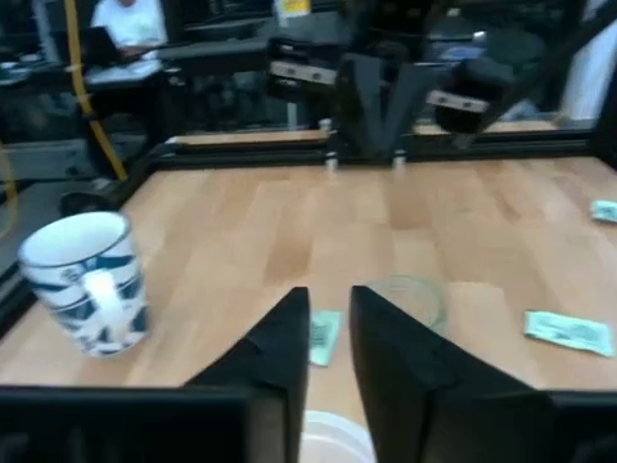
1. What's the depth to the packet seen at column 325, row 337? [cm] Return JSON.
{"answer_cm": 37}
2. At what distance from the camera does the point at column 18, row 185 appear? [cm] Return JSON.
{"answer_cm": 296}
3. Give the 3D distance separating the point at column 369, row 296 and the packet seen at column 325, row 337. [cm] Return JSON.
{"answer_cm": 28}
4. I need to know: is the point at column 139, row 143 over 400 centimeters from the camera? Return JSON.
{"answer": false}
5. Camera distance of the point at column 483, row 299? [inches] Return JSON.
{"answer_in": 16}
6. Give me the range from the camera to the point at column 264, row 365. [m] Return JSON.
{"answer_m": 0.06}
